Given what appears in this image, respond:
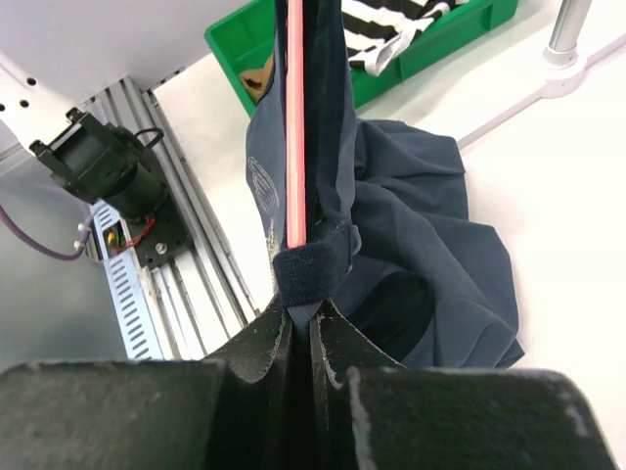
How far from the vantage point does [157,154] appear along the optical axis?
1.811 feet

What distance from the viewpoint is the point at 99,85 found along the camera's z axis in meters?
0.664

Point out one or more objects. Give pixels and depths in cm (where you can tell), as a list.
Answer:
- hanger wire (295, 117)
- post (562, 59): 38.8 cm

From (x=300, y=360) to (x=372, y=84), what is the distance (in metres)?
0.434

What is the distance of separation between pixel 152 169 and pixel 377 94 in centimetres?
32.4

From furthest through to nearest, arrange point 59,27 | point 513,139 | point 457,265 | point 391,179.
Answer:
point 59,27 > point 513,139 > point 391,179 > point 457,265

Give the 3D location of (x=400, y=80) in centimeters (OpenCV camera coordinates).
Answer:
(11.1, -19.9, 48.3)

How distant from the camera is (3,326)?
49.0 cm

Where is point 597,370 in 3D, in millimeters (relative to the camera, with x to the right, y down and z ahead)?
(222, 103, 295)

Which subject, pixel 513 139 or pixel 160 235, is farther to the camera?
pixel 160 235

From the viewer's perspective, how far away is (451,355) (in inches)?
10.91

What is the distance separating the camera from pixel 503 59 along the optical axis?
457 mm

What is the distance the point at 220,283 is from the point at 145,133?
0.295 metres

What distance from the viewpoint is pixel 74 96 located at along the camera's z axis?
65.9cm

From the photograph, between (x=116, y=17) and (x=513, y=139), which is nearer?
(x=513, y=139)

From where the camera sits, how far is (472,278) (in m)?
0.324

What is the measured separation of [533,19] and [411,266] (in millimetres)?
391

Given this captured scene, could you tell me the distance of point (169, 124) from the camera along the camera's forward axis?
58.6cm
